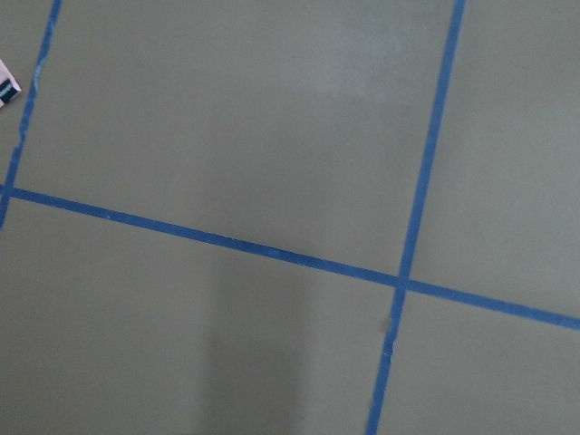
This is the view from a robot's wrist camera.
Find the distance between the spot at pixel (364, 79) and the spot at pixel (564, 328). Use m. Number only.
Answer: 0.288
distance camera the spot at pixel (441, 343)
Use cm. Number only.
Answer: 37.7
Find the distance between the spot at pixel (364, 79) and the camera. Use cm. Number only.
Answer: 39.9
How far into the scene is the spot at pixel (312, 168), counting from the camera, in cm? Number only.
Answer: 39.8
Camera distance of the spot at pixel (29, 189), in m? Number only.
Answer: 0.423
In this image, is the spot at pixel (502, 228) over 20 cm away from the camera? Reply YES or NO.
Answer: YES.
